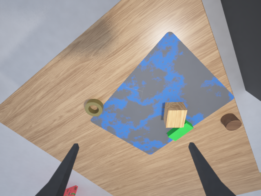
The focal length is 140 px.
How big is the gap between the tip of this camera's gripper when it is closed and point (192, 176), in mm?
677

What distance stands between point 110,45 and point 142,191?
2.449 ft

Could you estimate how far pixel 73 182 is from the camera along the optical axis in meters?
2.043

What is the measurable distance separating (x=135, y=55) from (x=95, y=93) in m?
0.163

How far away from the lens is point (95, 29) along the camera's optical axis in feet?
1.044

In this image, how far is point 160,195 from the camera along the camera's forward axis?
29.46 inches

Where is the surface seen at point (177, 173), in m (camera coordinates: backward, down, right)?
(-0.628, 0.344, 0.215)

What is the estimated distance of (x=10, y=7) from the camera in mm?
881

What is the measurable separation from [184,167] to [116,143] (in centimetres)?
33.0

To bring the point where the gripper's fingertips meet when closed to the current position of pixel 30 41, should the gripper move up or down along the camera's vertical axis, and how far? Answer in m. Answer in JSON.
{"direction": "up", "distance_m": 0.451}

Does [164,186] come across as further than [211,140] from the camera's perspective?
Yes

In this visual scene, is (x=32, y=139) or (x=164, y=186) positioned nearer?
(x=32, y=139)

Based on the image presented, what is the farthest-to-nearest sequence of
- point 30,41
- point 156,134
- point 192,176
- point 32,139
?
point 30,41
point 192,176
point 32,139
point 156,134

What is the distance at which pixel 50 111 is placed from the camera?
45.1 cm

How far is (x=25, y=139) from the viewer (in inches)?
61.31

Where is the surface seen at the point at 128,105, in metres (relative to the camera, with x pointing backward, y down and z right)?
(-0.430, 0.022, -0.006)

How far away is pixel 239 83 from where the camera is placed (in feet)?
3.686

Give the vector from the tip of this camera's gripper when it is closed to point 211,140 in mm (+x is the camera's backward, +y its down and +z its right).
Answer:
(-384, 116, 298)

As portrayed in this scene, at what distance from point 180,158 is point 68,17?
104.9 centimetres

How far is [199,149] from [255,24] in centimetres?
67.6

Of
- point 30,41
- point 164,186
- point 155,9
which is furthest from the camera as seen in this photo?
point 30,41

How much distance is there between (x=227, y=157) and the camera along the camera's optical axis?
1.833ft

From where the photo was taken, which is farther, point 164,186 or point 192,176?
point 164,186

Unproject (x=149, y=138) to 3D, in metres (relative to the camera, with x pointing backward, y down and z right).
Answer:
(-0.510, 0.152, 0.071)

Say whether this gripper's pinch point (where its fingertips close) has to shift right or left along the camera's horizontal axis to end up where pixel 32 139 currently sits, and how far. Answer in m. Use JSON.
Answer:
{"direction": "left", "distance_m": 0.378}

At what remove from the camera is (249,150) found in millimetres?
532

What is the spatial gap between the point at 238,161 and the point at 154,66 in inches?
21.83
